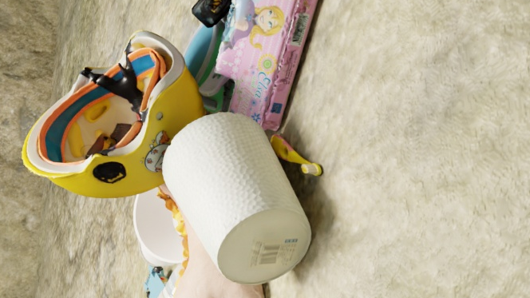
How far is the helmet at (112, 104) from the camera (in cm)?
94.5
